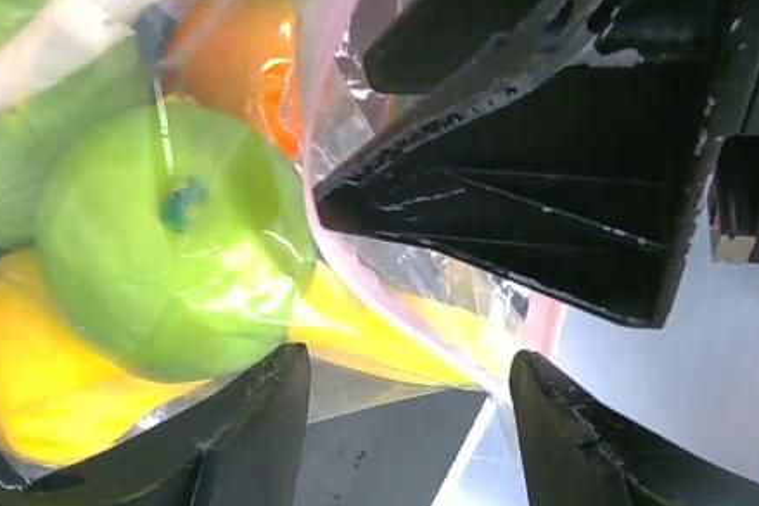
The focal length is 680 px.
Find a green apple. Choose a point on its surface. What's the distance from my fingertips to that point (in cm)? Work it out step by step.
Where the fingertips would meet: pixel (410, 365), depth: about 14.9 cm
Green apple: pixel (177, 237), depth: about 16.8 cm
Forward = object depth - fingertip depth = 16.8 - 14.9 = 1.9 cm
Right of the fingertips: about -5.8 cm
Down from the fingertips: about -2.9 cm
Distance = sqrt(forward^2 + right^2 + down^2) = sqrt(1.9^2 + (-5.8)^2 + (-2.9)^2) = 6.8 cm
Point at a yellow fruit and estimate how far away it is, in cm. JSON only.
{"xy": [57, 404], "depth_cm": 20.6}
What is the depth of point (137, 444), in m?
0.088
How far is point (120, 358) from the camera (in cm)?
17.9
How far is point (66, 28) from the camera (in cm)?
14.7
